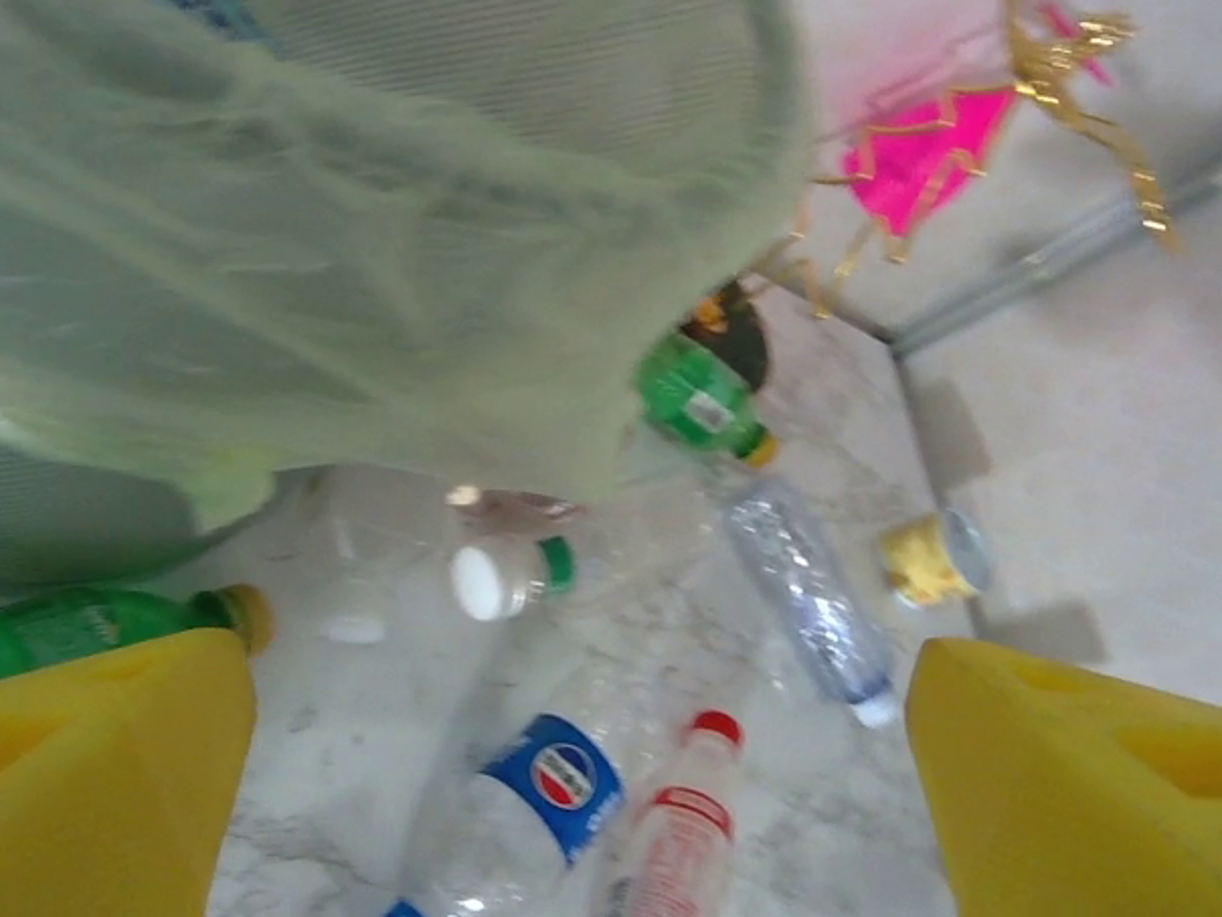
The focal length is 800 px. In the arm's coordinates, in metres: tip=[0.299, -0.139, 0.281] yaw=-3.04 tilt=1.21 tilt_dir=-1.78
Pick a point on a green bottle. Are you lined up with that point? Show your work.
Green bottle: at (51, 634)
Going straight down, the gripper lands at: (87, 842)
Error right in the image: about -0.038 m
Error up in the image: about 0.050 m
Image right, in the arm's axes = (cos(yaw), sin(yaw)) = (cos(-3.04), sin(-3.04)) = (-0.995, -0.101)
Image up, in the arm's axes = (-sin(yaw), cos(yaw)) = (0.101, -0.995)
Move = error right * image right + error up * image up = -0.038 * (-0.995, -0.101) + 0.050 * (0.101, -0.995) = (0.043, -0.046) m
New position = tip + move = (0.299, -0.139) + (0.043, -0.046) = (0.342, -0.185) m
Distance to move = sqrt(0.043^2 + (-0.046)^2) = 0.063 m
Lined up (within 0.02 m)? 0.063 >= 0.02, so no
